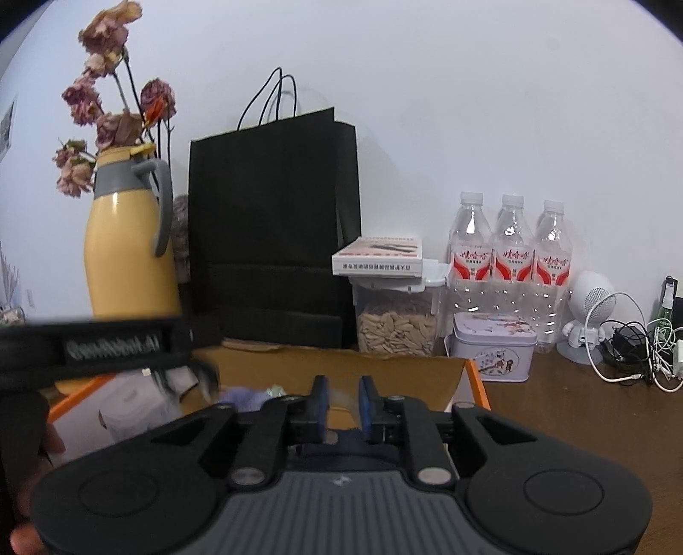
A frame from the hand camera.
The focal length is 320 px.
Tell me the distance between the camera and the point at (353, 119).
0.436 metres
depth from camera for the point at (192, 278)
0.472 metres
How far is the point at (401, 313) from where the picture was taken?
0.380 metres
